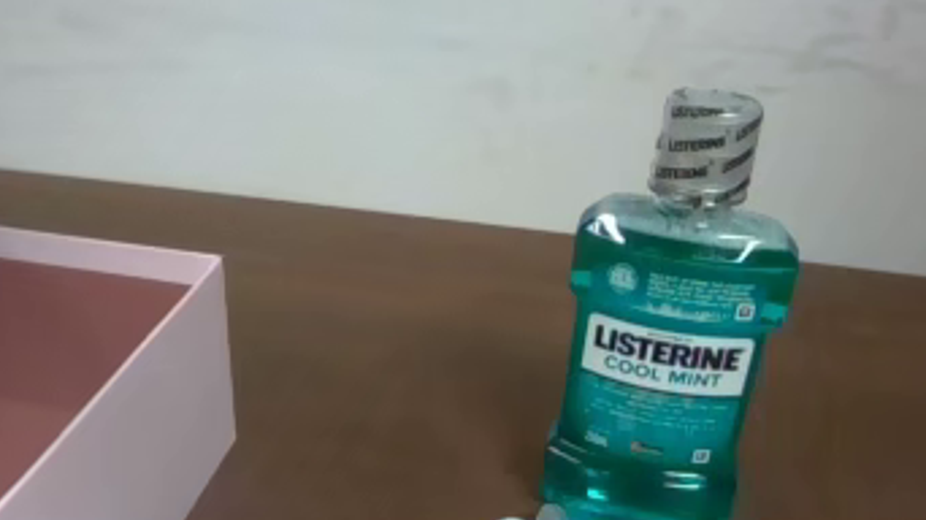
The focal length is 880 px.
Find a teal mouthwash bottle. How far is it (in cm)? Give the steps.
Location: (689, 261)
Endpoints: (577, 298), (779, 326)
Apparent size = sqrt((779 - 577)^2 + (326 - 298)^2) = 204 px
Physical size ≈ 7.0 cm
Depth = focal length * physical size / apparent size = 880 * 7.0 / 204 = 30.2 cm
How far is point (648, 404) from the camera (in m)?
0.327
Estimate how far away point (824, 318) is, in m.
0.532
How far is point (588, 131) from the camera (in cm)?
59.0
